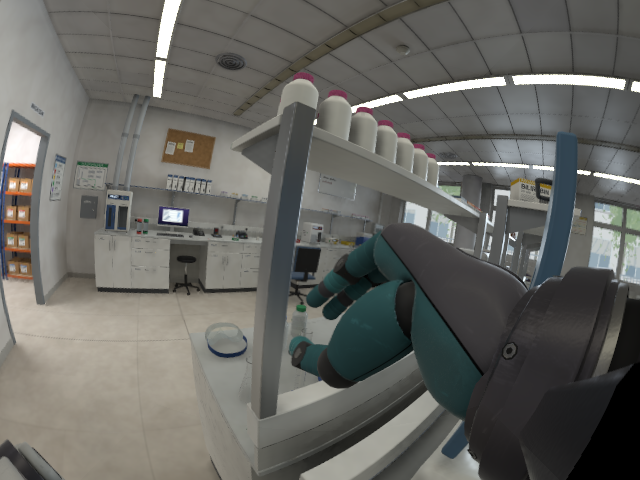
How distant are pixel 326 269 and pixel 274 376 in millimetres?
4722

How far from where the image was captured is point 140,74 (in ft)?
6.391

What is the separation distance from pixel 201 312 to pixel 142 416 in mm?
1931

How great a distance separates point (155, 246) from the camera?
294.2 centimetres

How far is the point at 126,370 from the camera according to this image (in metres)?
1.382

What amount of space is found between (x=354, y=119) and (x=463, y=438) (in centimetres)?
66.8

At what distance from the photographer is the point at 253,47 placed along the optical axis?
1.724m

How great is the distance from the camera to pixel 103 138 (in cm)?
256.6

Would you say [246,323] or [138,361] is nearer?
[138,361]

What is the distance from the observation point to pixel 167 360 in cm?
173.7

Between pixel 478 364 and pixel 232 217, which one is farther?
pixel 232 217

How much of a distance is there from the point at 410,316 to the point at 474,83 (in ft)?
8.464

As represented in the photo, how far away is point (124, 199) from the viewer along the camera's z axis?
104.20 inches

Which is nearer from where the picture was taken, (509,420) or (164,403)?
(509,420)

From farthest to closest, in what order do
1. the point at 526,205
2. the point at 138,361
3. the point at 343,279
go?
the point at 138,361 → the point at 526,205 → the point at 343,279

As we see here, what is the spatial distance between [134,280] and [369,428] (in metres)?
3.564

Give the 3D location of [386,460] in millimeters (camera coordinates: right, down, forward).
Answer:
(119, 394, 295)

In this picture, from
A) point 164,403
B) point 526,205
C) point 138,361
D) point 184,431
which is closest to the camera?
point 526,205

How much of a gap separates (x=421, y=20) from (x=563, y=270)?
546.3cm

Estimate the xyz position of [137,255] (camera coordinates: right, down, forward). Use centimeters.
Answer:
(-260.4, 22.1, 278.1)

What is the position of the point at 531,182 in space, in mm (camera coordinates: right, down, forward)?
(611, -166, 499)

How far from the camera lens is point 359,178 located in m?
0.647

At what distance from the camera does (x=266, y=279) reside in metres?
0.314
